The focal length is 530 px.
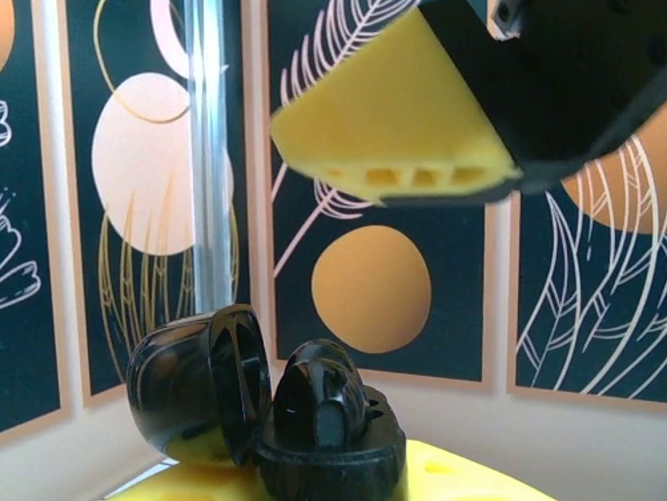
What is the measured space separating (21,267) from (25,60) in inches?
8.57

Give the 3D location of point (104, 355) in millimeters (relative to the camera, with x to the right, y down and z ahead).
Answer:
(-287, 131, 648)

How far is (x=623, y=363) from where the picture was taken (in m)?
0.617

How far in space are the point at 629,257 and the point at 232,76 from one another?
59.5cm

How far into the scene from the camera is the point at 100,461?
0.638 metres

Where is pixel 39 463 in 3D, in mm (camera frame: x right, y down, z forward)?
(-326, 235, 562)

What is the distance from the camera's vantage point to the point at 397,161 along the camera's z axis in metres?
0.137

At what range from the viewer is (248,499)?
6.9 cm

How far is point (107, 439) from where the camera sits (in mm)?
650

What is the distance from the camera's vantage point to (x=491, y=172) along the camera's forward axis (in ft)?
0.464

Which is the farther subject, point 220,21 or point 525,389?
point 220,21

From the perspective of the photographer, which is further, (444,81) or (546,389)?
(546,389)

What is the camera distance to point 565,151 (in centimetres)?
14.4

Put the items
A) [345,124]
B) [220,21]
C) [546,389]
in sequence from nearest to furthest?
[345,124] → [546,389] → [220,21]

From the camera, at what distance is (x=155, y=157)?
73.2 cm

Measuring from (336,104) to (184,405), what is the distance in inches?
3.85

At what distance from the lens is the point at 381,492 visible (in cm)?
6.4

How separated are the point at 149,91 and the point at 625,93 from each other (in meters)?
0.701

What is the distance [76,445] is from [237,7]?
640 mm

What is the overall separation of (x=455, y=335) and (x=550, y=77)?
580 mm

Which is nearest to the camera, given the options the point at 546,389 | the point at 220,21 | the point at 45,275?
the point at 45,275

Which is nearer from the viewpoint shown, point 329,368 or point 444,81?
point 329,368

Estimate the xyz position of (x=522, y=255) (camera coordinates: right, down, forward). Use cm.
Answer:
(23.5, 0.6, 65.7)
